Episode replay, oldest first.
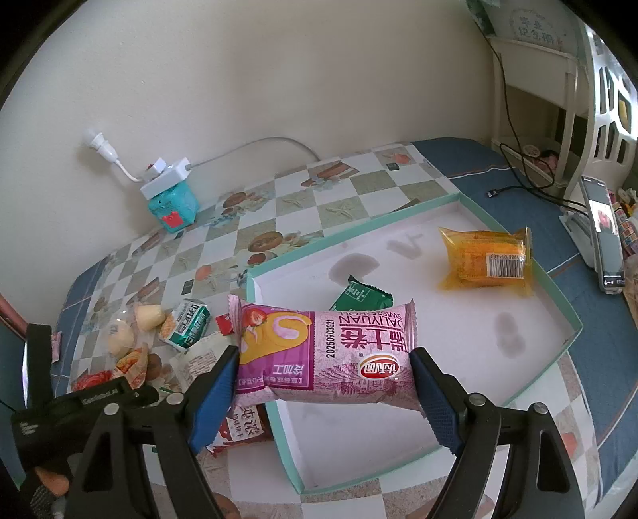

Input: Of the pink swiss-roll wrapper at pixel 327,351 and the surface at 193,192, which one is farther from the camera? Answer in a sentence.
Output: The surface at 193,192 lies farther out.
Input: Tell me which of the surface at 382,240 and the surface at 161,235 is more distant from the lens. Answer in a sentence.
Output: My answer is the surface at 161,235.
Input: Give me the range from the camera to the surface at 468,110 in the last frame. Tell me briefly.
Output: 0.390 m.
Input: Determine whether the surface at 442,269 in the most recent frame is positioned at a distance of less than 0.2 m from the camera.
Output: no
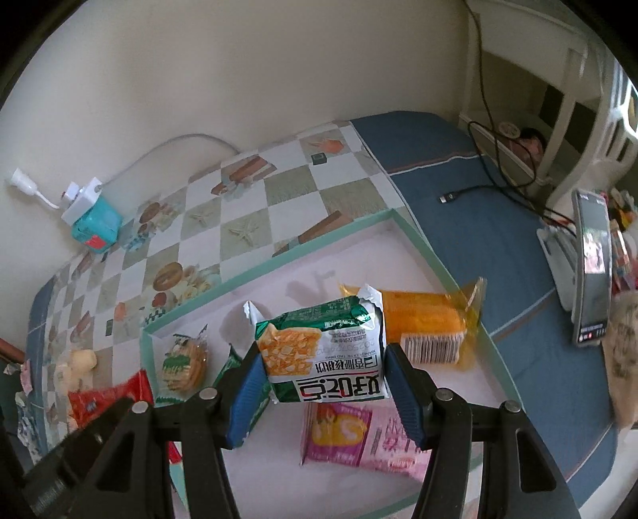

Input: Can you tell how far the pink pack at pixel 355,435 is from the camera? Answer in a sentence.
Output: The pink pack at pixel 355,435 sits about 0.136 m away.
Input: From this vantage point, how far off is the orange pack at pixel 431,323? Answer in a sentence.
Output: The orange pack at pixel 431,323 sits about 0.154 m away.
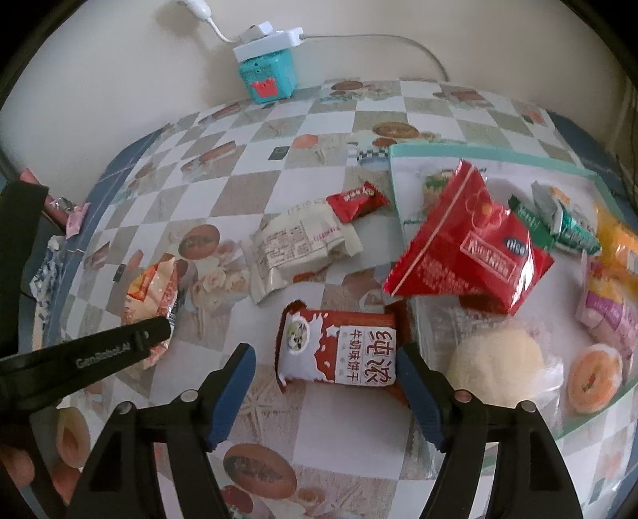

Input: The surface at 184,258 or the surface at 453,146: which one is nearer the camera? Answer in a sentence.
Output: The surface at 453,146 is closer to the camera.
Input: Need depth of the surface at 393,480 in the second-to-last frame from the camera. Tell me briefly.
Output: Estimated at 0.144 m.
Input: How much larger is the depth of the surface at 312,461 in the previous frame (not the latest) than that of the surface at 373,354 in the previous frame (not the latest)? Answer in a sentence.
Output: The surface at 312,461 in the previous frame (not the latest) sits 0.058 m further back.
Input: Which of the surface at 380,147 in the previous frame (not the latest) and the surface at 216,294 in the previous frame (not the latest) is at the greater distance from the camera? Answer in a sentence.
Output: The more distant is the surface at 380,147 in the previous frame (not the latest).
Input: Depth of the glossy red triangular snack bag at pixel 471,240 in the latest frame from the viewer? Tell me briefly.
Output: 0.091 m from the camera.
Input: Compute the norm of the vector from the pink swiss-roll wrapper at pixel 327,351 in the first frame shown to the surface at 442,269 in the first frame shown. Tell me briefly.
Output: Straight line: 0.203 m.
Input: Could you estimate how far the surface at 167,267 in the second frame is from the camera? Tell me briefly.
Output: Looks like 0.279 m.
